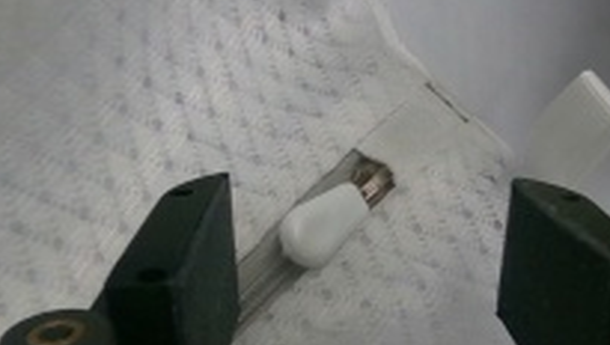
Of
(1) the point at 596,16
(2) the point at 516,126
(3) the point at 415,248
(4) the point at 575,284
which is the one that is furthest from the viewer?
(1) the point at 596,16

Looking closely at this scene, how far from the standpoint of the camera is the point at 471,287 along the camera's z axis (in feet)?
0.429

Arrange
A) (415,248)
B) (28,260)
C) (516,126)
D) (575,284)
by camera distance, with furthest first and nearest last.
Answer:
(516,126) → (415,248) → (28,260) → (575,284)

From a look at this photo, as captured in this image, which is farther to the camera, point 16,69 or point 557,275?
point 16,69

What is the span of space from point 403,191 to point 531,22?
7.3 cm

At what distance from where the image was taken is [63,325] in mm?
71

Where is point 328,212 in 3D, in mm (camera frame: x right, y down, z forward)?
(5, 8, 121)

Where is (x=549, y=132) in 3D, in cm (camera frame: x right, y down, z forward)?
(4.5, -0.7, 12.0)

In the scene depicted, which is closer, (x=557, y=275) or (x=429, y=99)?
(x=557, y=275)

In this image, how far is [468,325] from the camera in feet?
0.423

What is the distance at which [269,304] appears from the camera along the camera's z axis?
0.384 feet

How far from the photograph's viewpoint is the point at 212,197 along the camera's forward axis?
0.092 metres

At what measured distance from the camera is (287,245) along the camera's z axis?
0.387 feet

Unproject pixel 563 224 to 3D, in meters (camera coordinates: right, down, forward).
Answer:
(0.037, 0.007, 0.090)

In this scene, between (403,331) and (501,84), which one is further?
(501,84)

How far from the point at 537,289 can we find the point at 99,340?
6.4 centimetres

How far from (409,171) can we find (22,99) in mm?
74

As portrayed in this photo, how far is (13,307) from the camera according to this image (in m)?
0.104

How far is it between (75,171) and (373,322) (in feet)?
0.199

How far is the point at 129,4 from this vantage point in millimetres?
123

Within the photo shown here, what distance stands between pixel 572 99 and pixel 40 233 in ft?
0.310

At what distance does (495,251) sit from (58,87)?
91 mm

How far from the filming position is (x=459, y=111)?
0.487ft
